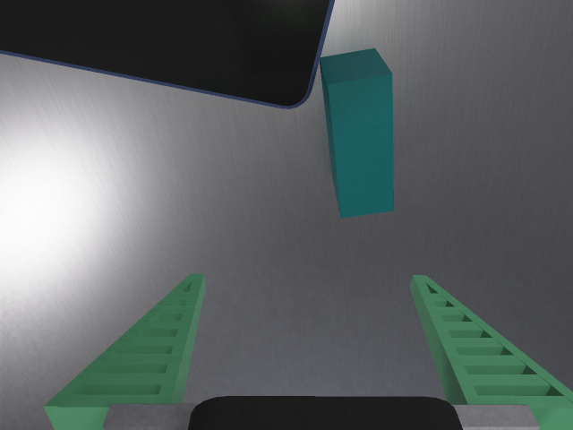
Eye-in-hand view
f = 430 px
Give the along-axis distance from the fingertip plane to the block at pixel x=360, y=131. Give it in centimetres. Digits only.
3.8
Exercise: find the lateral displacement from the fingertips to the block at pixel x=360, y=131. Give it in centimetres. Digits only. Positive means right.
1.9
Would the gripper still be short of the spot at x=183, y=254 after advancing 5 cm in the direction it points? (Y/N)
Y
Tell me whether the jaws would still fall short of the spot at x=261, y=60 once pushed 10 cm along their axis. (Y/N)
N
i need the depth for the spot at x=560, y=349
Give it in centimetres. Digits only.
28.0
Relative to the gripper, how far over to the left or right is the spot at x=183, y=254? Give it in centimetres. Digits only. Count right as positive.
-6.1
